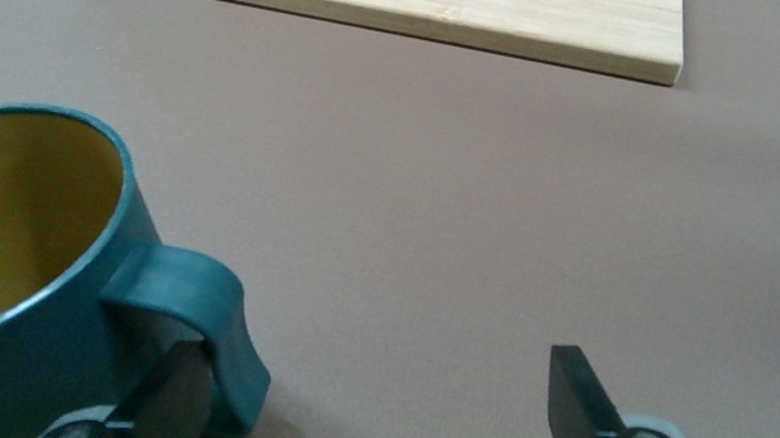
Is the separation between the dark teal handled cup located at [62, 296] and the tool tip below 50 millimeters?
No
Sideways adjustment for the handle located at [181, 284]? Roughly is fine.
Should be 5 centimeters left.
